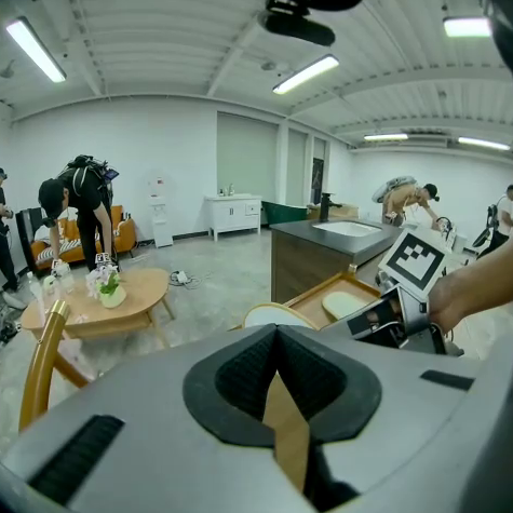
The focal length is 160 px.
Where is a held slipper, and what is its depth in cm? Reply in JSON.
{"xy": [272, 316], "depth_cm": 24.3}
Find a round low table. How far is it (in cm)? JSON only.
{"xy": [143, 289], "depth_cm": 70.6}
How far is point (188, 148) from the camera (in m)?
2.435
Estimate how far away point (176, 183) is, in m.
2.515
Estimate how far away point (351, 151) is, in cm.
468.6
